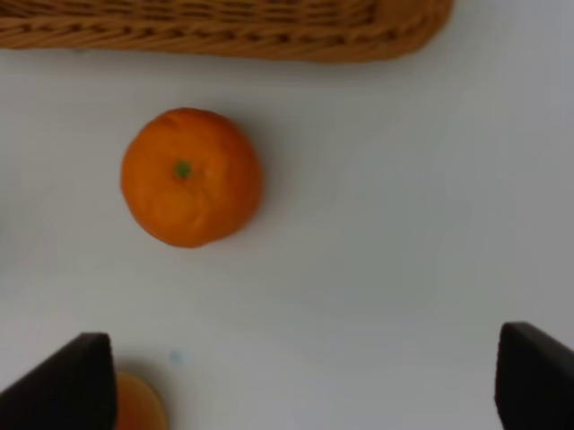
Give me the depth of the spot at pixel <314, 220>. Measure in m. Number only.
0.321
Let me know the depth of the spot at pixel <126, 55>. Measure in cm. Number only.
33.9
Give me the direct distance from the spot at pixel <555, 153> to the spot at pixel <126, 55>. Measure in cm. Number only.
26.2
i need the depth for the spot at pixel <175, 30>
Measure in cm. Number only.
27.6
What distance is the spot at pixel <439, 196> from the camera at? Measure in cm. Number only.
31.9
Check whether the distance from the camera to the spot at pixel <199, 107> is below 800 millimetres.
Yes.
